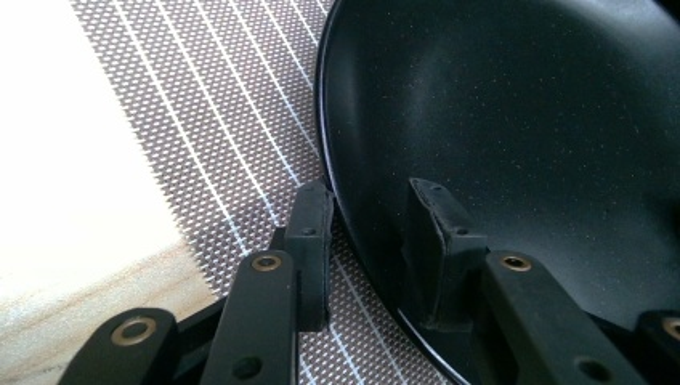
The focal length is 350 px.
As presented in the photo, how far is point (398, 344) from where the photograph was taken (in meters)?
0.117

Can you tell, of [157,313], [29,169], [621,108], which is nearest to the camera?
[157,313]

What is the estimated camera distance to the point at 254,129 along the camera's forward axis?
0.119 metres

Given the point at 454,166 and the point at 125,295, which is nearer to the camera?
the point at 125,295

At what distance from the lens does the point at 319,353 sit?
106mm

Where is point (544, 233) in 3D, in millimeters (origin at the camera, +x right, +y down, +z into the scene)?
(84, 17, 142)

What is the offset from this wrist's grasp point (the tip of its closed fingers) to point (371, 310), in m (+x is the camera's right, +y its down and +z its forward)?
(0.001, 0.032, 0.002)

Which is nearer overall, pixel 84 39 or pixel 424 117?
pixel 84 39

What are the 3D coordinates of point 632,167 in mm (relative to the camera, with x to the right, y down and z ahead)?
(147, -13, 173)

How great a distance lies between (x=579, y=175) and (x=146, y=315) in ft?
0.603

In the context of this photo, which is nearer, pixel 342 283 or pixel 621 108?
pixel 342 283

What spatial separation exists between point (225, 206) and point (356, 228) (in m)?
0.041

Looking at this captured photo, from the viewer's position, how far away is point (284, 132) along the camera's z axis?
4.85 inches

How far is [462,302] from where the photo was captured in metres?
0.077

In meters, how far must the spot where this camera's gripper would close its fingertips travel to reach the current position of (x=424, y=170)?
0.031

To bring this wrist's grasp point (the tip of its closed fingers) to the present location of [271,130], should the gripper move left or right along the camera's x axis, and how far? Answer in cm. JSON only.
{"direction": "left", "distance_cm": 3.3}

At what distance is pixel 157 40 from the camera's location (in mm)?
114

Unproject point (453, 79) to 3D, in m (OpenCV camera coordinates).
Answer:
(0.051, -0.051, 0.157)

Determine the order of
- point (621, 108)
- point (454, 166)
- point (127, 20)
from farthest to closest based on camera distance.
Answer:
point (621, 108) → point (454, 166) → point (127, 20)

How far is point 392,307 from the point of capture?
0.092m

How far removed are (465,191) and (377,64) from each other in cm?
6.0

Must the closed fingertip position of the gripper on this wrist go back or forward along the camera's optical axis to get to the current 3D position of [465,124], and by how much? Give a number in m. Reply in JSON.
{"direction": "forward", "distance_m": 0.037}

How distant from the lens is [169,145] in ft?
0.347

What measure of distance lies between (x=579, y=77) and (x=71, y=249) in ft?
0.757

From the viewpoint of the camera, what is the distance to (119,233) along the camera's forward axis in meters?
0.093

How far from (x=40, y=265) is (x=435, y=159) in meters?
0.125

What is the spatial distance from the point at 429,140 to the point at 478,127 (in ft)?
0.104
